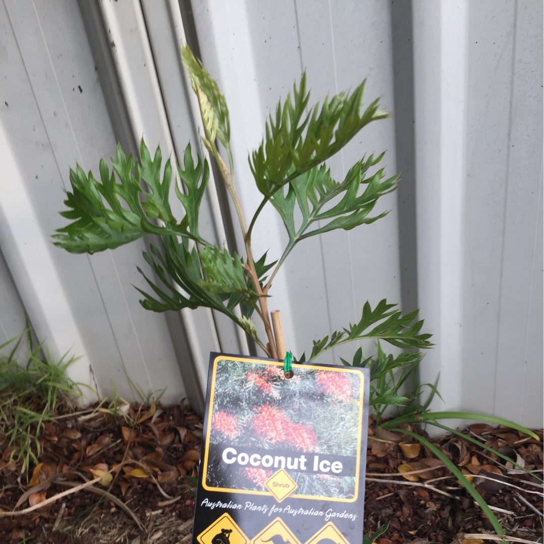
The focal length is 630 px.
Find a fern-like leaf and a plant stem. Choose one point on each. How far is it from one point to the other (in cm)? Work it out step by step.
Fern-like leaf: at (128, 203), depth: about 39.3 cm
Plant stem: at (248, 250), depth: about 39.8 cm
Gap in the image plane: about 8.0 cm
Depth gap = 39.8 - 39.3 = 0.5 cm
Straight-line distance = sqrt(gap in the image plane^2 + depth gap^2) = sqrt(8.0^2 + 0.5^2) = 8.0 cm
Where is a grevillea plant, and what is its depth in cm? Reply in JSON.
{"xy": [289, 197], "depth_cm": 43.1}
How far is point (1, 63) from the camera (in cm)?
59.5
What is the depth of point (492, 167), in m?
0.573
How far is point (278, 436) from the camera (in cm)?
39.9
